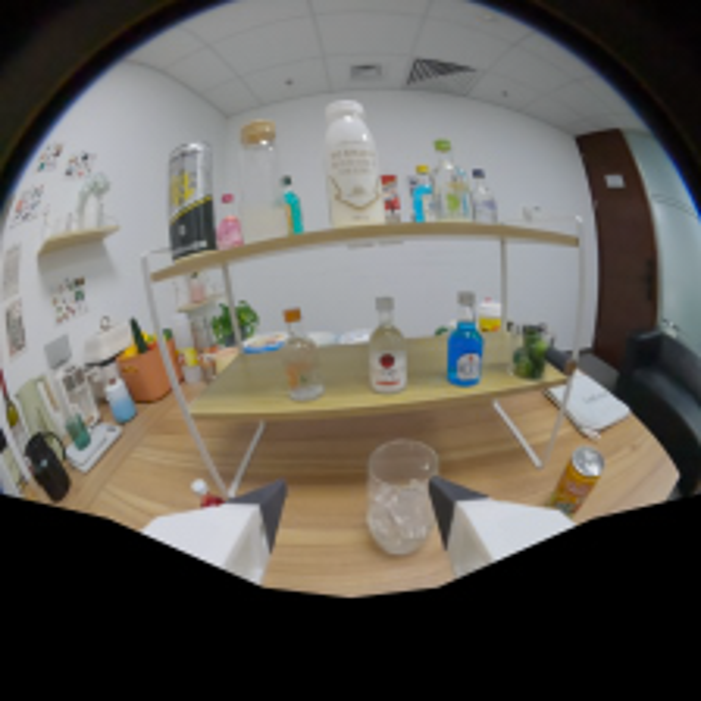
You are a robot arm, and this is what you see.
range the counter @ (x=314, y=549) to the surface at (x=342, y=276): 1.93 m
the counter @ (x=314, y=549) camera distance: 0.26 m
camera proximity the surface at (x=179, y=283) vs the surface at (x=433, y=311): the surface at (x=179, y=283)
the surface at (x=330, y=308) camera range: 2.10 m
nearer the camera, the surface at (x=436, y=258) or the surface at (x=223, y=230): the surface at (x=223, y=230)
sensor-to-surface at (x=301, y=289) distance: 2.05 m
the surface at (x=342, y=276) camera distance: 2.01 m
